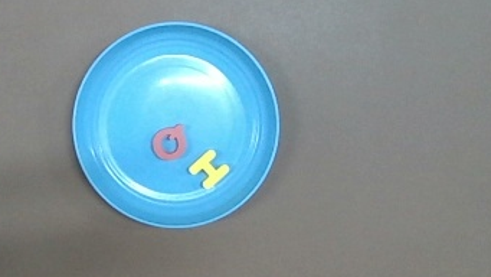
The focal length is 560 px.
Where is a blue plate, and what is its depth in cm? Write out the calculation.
Position in the image: (134, 87)
Edges: (103, 52), (248, 198)
Size in the image = √((248 - 103)² + (198 - 52)²) = 206 px
True size ≈ 19.8 cm
Distance = focal length · true size / size in the image = 560 · 19.8 / 206 = 53.8 cm
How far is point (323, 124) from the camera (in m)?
0.555
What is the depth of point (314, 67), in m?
0.550
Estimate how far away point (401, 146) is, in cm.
55.7
